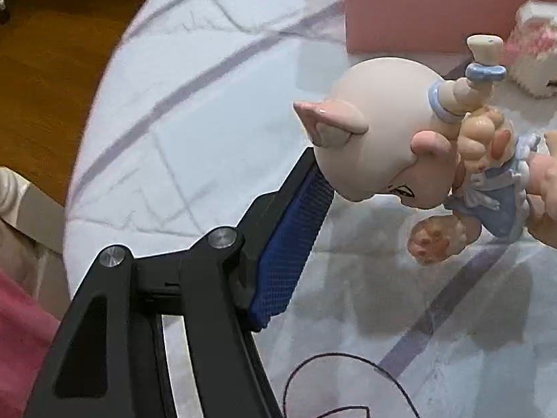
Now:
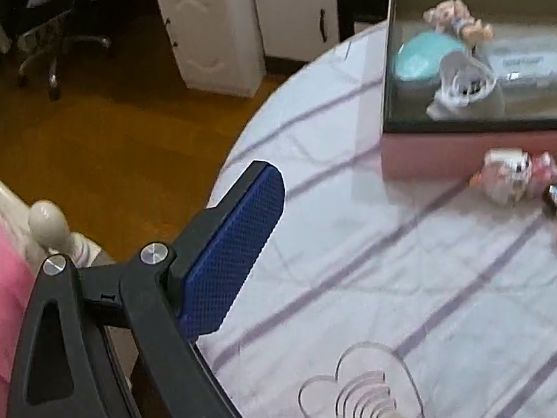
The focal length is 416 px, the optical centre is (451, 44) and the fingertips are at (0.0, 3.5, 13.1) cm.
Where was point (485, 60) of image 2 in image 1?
out of view
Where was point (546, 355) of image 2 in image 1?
out of view
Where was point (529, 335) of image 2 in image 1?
out of view
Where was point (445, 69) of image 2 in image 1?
out of view
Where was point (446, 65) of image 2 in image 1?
out of view
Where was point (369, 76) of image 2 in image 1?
out of view
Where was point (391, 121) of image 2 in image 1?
out of view
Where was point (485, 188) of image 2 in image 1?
[513, 66]
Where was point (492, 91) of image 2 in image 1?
out of view
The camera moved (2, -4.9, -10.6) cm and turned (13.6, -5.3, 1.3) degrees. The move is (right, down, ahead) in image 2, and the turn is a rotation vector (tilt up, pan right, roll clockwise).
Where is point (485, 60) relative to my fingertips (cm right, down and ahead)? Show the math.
In image 1: out of view, so can't triangulate
Estimated depth ≈ 35.9 cm
Right of the camera = (x - centre x) · depth / focal length = (485 - 451) · 35.9 / 416 = 2.9 cm
Down from the camera = (y - centre y) · depth / focal length = (60 - 44) · 35.9 / 416 = 1.4 cm
Offset = (right, down, depth) - fingertips = (2.9, 1.4, 35.9) - (0.0, 3.5, 13.1) = (2.9, -2.1, 22.8) cm
Between the fingers? no
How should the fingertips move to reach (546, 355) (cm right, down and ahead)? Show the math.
In image 1: out of view, so can't triangulate
Estimated depth ≈ 18.2 cm
Right of the camera ≈ 5.4 cm
Down from the camera ≈ 17.6 cm
Offset = (right, down, depth) - fingertips = (5.4, 17.6, 18.2) - (0.0, 3.5, 13.1) = (5.4, 14.1, 5.1) cm
Between the fingers? no
